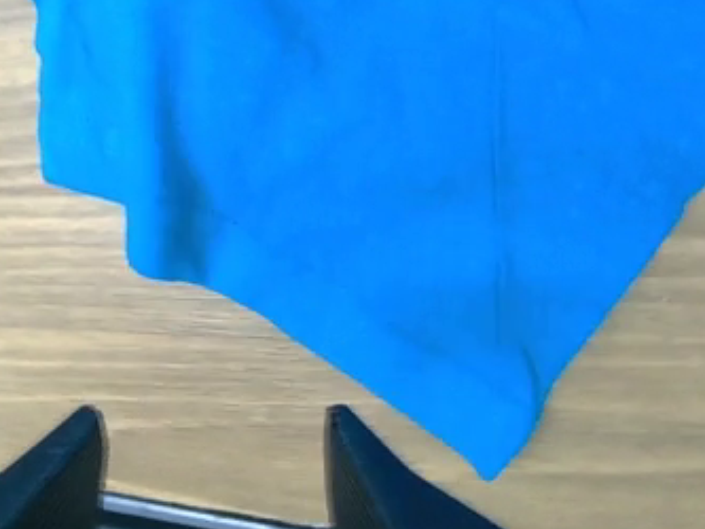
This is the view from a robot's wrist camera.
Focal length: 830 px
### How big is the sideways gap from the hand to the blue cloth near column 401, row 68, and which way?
Right by 1.6 inches.

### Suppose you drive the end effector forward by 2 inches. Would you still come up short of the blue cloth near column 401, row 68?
Yes.

